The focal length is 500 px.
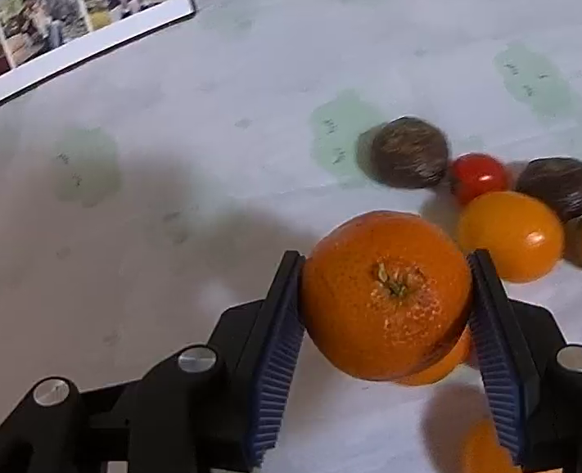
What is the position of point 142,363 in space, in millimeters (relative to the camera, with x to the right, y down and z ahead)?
(-64, 55, 204)

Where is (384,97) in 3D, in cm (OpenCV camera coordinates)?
(5.3, -8.0, 27.9)

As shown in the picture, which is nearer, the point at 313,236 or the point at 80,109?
the point at 313,236

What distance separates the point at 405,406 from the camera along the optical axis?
18.1cm

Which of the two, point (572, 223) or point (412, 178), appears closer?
point (572, 223)

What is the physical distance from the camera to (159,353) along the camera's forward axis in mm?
205

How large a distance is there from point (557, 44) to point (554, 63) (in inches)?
1.00

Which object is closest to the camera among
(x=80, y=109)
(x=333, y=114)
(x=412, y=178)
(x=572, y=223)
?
(x=572, y=223)

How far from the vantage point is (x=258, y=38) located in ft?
1.075

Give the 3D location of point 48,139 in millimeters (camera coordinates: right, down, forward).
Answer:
(-158, -54, 294)

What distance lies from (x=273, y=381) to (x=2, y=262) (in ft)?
0.715

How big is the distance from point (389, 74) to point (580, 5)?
0.187m

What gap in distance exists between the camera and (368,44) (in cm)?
31.0

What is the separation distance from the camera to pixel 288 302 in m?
0.103

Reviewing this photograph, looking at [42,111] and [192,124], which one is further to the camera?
[42,111]

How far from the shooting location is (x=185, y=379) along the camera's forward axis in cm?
7.9

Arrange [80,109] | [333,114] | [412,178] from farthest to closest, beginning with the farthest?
[80,109] → [333,114] → [412,178]

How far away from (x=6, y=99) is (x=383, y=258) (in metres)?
0.336

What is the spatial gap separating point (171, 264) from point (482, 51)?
0.231 metres

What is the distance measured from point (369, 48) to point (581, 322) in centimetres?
21.5

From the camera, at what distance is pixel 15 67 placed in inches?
12.43

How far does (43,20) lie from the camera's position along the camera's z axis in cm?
30.9

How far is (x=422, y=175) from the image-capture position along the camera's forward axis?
0.749 feet
